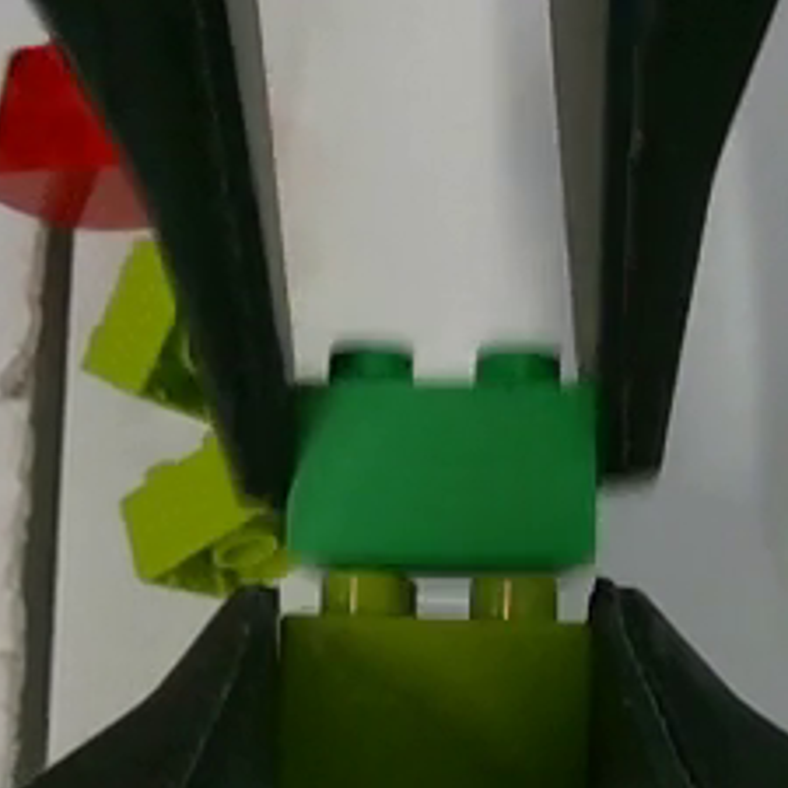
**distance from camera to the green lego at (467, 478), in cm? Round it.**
14 centimeters.

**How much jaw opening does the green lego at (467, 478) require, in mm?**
19 millimeters.

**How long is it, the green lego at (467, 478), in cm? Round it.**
3 centimeters.

